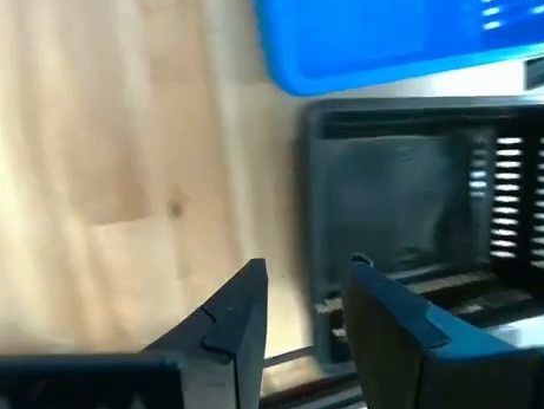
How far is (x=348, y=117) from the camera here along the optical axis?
0.240m

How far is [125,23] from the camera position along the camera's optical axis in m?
0.217

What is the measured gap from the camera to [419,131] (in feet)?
0.924

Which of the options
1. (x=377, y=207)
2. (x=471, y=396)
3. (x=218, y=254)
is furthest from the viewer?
(x=377, y=207)

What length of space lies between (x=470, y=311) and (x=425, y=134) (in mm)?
136

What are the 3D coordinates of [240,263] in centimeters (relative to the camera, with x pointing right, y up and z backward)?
(-2.2, -4.0, -26.5)

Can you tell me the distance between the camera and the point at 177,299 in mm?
256

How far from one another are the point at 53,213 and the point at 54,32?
0.101m

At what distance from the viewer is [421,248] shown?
309 millimetres

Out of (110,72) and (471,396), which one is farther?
(110,72)

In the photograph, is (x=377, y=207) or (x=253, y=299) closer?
(x=253, y=299)

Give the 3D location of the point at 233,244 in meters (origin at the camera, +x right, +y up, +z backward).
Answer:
(-0.027, -0.027, -0.261)

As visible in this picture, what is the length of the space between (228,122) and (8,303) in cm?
17.1

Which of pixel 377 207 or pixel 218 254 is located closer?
pixel 218 254

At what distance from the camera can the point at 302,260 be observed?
280 millimetres

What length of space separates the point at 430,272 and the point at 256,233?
153 mm

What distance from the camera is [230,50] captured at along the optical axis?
238 mm

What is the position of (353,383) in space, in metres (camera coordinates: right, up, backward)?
(0.065, -0.144, -0.305)

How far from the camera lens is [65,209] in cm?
22.4

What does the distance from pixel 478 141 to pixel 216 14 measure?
223 mm

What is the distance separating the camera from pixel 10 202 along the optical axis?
21.5 centimetres

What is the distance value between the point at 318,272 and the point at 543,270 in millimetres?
181

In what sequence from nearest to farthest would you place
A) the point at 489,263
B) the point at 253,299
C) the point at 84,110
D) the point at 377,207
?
the point at 253,299
the point at 84,110
the point at 377,207
the point at 489,263
